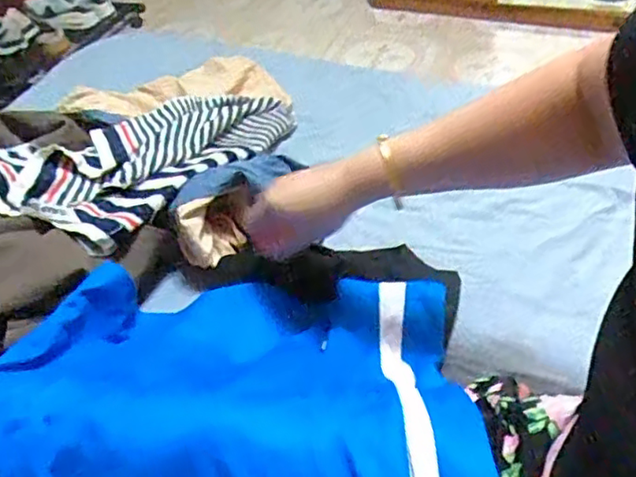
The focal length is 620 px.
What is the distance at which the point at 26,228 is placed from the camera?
66.9 cm

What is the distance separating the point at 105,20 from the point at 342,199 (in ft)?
6.986

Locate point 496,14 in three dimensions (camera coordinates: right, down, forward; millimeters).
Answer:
(712, -890, 2503)

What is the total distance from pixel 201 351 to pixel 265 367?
2.68 inches

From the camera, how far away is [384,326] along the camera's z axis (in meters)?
0.642

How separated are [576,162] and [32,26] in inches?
82.01

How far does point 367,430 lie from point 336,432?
0.075 feet

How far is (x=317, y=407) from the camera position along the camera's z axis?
47.1 cm

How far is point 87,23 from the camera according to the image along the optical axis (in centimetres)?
230.7

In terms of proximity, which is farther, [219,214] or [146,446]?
[219,214]

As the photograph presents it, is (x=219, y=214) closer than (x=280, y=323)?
No

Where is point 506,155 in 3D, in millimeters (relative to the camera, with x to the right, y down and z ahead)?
(159, -70, 527)

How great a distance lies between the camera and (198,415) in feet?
1.520

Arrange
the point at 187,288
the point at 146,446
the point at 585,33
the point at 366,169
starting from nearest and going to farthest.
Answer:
the point at 146,446
the point at 366,169
the point at 187,288
the point at 585,33

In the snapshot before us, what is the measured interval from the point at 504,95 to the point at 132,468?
40.6 cm

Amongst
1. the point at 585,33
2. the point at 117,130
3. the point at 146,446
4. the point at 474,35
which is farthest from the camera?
the point at 585,33

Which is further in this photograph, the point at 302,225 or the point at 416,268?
the point at 416,268

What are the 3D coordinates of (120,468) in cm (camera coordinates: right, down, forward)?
(-14.5, 17.0, 45.4)

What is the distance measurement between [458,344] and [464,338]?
1.2 centimetres

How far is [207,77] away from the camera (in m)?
1.033

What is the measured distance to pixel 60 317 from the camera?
59.7cm

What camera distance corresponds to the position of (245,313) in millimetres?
651

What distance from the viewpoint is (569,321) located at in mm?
681
